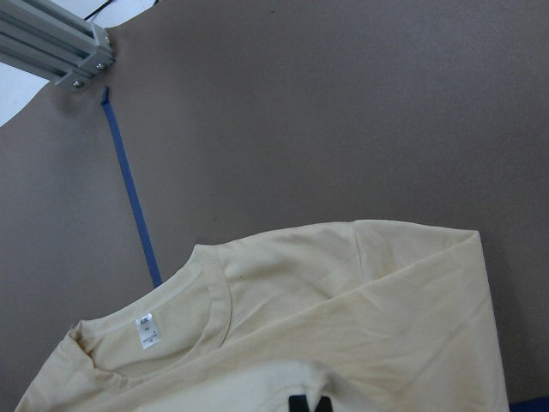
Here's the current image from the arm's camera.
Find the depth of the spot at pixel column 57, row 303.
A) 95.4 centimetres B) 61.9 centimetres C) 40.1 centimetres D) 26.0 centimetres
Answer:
C
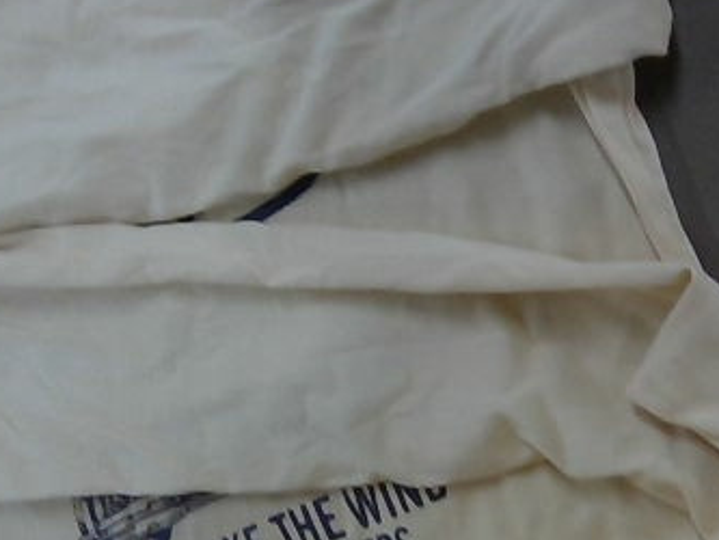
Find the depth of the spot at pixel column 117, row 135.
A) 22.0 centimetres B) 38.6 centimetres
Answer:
B
